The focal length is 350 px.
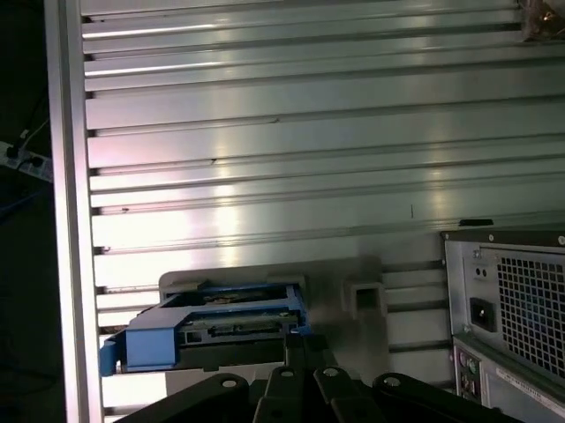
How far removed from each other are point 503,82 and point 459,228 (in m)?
0.159

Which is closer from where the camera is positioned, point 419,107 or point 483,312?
point 483,312

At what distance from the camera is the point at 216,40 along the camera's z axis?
14.18 inches

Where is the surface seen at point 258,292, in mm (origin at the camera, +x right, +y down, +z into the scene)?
(-19, 67, 307)

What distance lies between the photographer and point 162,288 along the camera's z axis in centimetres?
31.1

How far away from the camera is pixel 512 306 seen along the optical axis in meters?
0.266

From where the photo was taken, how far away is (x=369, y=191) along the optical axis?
353mm

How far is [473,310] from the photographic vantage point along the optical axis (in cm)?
31.8

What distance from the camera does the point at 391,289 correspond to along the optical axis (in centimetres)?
34.9

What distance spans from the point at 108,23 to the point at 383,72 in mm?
291

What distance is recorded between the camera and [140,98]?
0.358m

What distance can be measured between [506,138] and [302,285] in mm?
259

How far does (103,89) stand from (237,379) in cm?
35.2

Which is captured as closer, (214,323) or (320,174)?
(214,323)

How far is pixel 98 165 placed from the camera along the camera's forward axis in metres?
0.354

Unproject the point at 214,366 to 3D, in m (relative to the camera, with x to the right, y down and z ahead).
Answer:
(-0.036, 0.083, 0.192)

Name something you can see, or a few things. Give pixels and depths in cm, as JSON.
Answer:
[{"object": "disk", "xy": [215, 321], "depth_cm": 20.7}]
